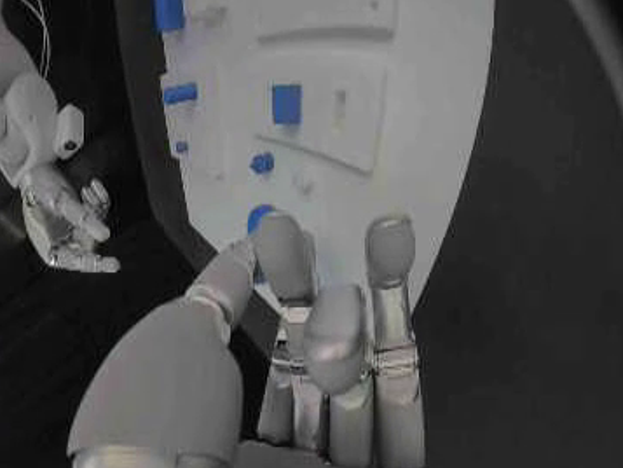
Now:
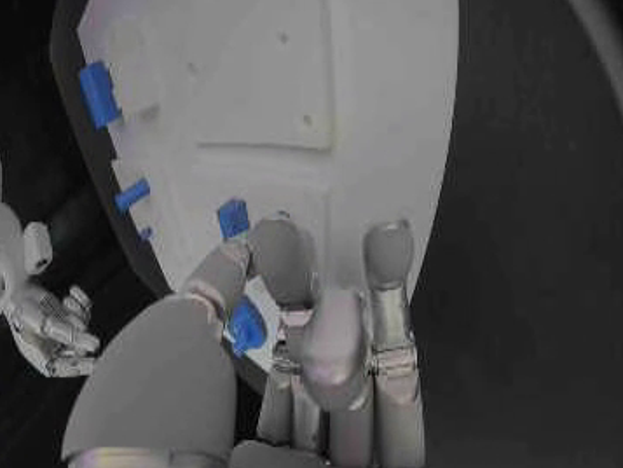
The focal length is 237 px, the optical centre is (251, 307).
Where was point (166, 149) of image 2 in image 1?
[223, 51]
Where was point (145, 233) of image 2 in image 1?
[179, 147]
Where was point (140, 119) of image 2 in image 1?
[203, 25]
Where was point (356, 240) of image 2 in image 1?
[409, 125]
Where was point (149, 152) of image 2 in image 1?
[203, 59]
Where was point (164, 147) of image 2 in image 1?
[222, 50]
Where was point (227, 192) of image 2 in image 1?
[282, 81]
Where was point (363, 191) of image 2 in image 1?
[419, 75]
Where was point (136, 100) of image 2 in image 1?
out of view
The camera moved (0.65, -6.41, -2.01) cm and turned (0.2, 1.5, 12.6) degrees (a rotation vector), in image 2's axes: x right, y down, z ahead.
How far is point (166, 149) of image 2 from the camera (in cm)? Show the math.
In image 1: (223, 51)
Lens distortion: too large to triangulate
Estimated depth ~ 19.0 cm
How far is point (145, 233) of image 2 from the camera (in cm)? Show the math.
In image 1: (179, 147)
Lens distortion: too large to triangulate
Estimated depth ~ 29.1 cm
